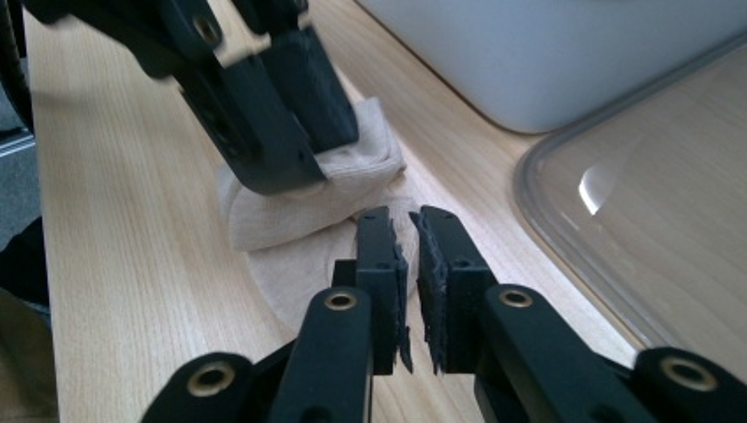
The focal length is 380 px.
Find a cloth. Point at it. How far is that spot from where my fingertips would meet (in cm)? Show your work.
Where the fingertips would meet: pixel (403, 233), depth ~ 11.2 cm
Cloth: pixel (291, 228), depth ~ 15.5 cm
Forward = object depth - fingertip depth = 15.5 - 11.2 = 4.3 cm
Right of the fingertips ~ -4.2 cm
Down from the fingertips ~ 0.0 cm
Straight-line distance = sqrt(forward**2 + right**2 + down**2) = sqrt(4.3**2 + (-4.2)**2 + 0.0**2) = 6.0 cm
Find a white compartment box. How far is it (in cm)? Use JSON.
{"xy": [539, 59], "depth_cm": 16.0}
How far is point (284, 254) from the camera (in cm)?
16.5
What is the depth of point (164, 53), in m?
0.083
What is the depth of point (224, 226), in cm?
18.1
